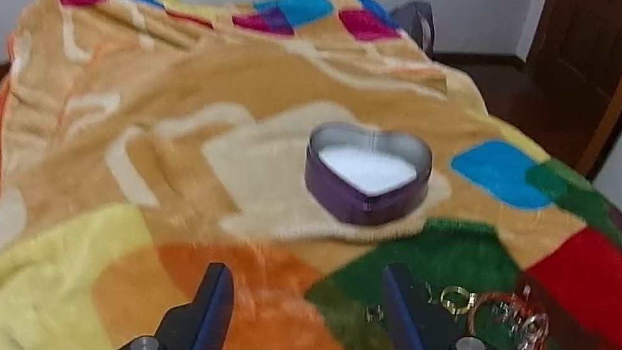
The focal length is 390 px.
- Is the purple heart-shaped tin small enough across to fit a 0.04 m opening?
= no
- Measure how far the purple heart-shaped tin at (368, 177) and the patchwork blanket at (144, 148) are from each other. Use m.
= 0.188
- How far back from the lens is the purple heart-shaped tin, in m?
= 0.300
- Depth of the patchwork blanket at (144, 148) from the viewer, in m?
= 0.308
